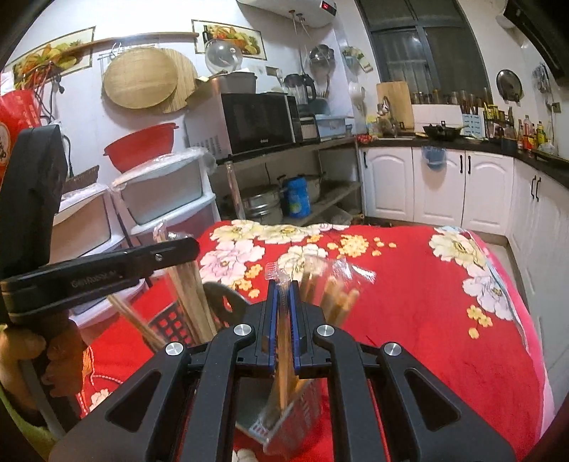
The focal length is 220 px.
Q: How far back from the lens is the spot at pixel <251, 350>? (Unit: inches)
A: 3 in.
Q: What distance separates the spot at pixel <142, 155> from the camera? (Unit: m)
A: 0.57 m.
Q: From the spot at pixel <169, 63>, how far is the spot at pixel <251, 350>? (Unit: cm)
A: 122 cm.
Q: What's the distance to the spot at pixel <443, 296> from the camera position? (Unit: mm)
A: 266 mm.
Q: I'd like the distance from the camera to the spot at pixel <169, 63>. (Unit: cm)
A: 72 cm.
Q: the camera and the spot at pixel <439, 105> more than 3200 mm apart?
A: No.
